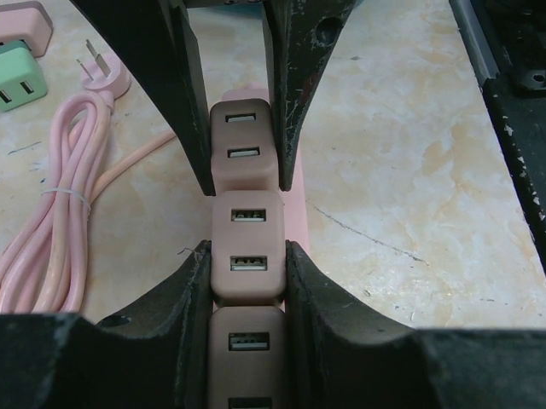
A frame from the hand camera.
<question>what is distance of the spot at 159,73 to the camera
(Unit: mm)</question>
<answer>106 mm</answer>
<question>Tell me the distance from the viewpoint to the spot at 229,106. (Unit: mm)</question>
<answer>151 mm</answer>
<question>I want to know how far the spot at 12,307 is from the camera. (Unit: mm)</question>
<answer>192 mm</answer>
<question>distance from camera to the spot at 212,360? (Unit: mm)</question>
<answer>108 mm</answer>
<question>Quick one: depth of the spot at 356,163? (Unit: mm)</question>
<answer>243 mm</answer>
